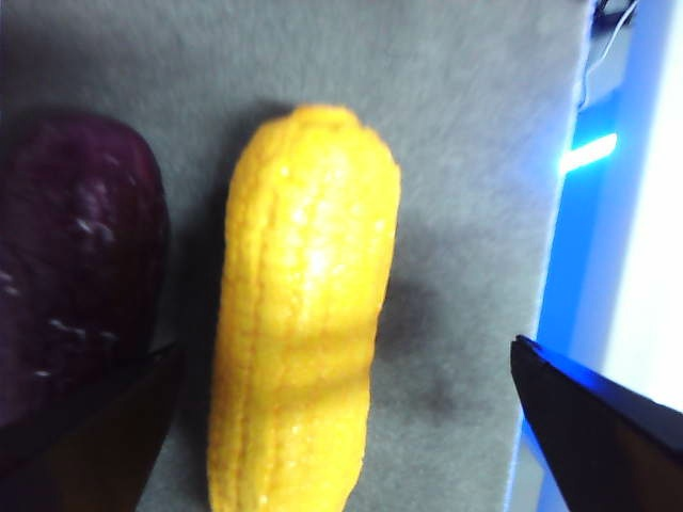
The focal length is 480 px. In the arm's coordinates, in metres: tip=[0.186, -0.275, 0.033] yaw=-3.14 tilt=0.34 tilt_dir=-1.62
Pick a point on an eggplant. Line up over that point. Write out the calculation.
Eggplant: at (75, 268)
Spot straight below the gripper: (349, 354)
Gap right in the image ≈ -0.066 m
Gap up in the image ≈ 0.025 m
Image right, in the arm's axes = (cos(yaw), sin(yaw)) = (cos(-3.14), sin(-3.14)) = (-1.000, -0.002)
Image up, in the arm's axes = (-sin(yaw), cos(yaw)) = (0.002, -1.000)
Move = gap right × image right + gap up × image up = -0.066 × (-1.000, -0.002) + 0.025 × (0.002, -1.000) = (0.066, -0.025) m
New position = tip + move = (0.186, -0.275) + (0.066, -0.025) = (0.252, -0.300) m
Length of the move = √(0.066² + (-0.025)²) = 0.071 m
Lined up to begin with (within 0.02 m)? 0.071 ≥ 0.02, so no
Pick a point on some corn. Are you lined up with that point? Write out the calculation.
Corn: at (300, 309)
Spot straight below the gripper: (349, 354)
Gap right in the image ≈ -0.011 m
Gap up in the image ≈ 0.015 m
Image right, in the arm's axes = (cos(yaw), sin(yaw)) = (cos(-3.14), sin(-3.14)) = (-1.000, -0.002)
Image up, in the arm's axes = (-sin(yaw), cos(yaw)) = (0.002, -1.000)
Move = gap right × image right + gap up × image up = -0.011 × (-1.000, -0.002) + 0.015 × (0.002, -1.000) = (0.011, -0.015) m
New position = tip + move = (0.186, -0.275) + (0.011, -0.015) = (0.197, -0.290) m
Length of the move = √(0.011² + (-0.015)²) = 0.019 m
Lined up (within 0.02 m)? 0.019 < 0.02, so yes
